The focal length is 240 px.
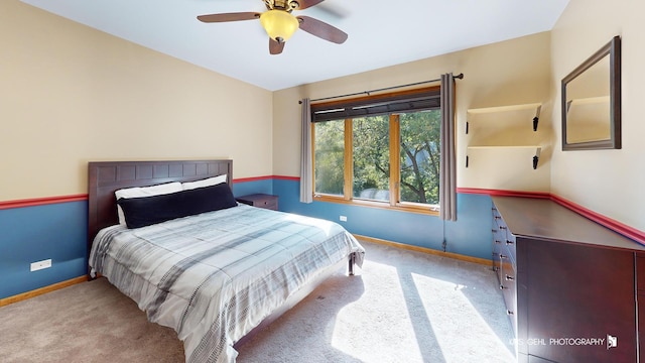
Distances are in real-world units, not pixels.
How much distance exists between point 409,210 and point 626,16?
8.17 feet

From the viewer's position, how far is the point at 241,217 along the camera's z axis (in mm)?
2908

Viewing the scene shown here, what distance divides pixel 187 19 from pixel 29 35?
1.36 m

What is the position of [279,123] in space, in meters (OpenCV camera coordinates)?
(-0.82, -1.11, 4.67)

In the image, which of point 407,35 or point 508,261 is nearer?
point 508,261

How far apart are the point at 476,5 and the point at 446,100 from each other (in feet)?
3.26

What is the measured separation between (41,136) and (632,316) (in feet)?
14.1

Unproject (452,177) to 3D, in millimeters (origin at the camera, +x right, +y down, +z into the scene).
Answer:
(1572, -43, 2953)

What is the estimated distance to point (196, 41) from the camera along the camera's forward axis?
9.18 ft

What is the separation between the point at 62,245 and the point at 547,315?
3.95 meters

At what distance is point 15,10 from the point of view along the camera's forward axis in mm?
2111

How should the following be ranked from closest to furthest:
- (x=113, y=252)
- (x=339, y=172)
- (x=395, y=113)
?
(x=113, y=252) → (x=395, y=113) → (x=339, y=172)

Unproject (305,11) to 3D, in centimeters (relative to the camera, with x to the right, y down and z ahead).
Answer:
(-15, -156, 224)

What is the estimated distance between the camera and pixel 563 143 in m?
2.07

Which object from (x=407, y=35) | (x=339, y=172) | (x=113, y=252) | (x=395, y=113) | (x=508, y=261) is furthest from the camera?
(x=339, y=172)

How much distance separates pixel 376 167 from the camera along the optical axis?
374 cm

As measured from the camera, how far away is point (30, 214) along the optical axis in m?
2.24

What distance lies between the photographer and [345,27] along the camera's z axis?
98.2 inches

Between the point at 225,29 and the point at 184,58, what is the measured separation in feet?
3.62

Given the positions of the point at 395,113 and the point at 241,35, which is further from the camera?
the point at 395,113

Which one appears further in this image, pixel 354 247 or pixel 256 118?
pixel 256 118

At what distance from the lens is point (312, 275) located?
203 centimetres

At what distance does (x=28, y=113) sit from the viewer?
86.1 inches
